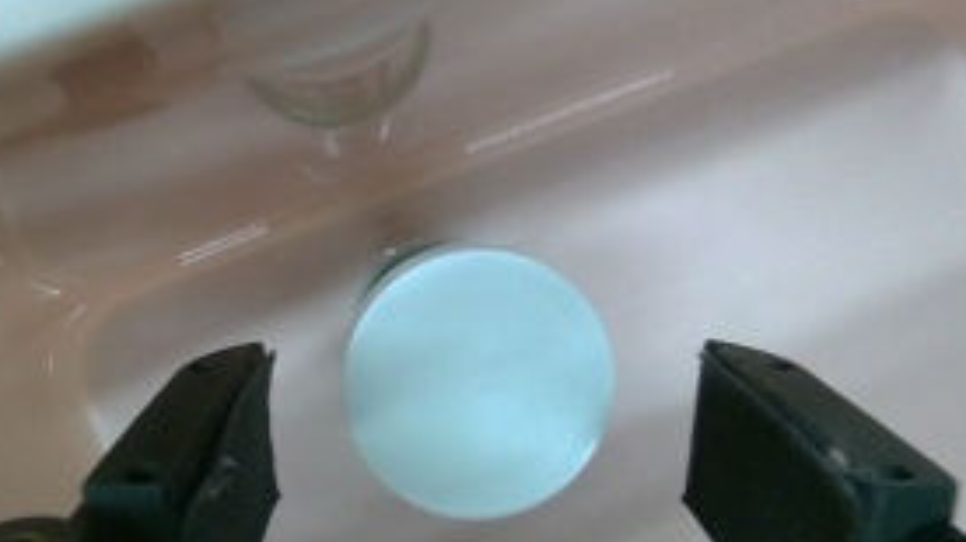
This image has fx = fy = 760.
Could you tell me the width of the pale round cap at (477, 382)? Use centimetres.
3.9
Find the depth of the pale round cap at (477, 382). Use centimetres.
10.9
